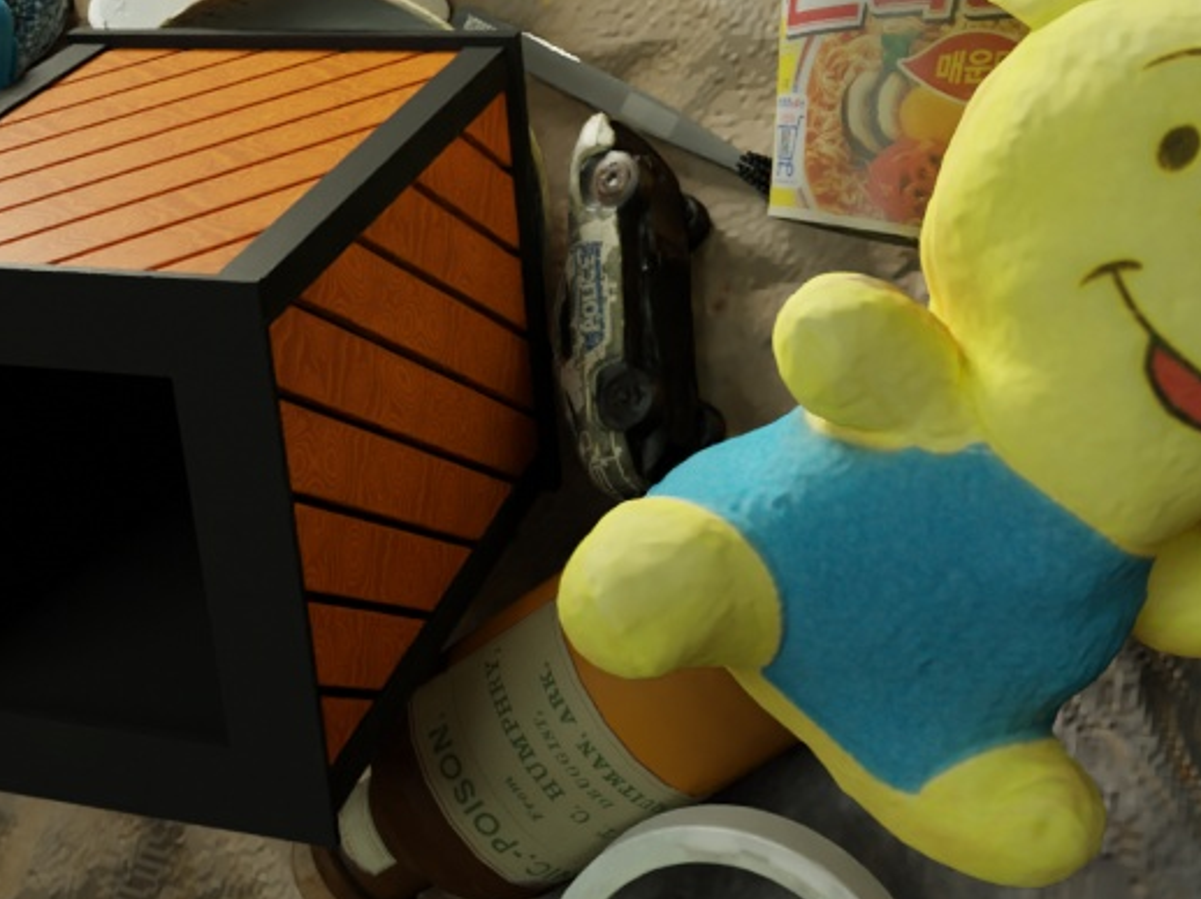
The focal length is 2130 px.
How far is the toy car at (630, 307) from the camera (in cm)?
60.0
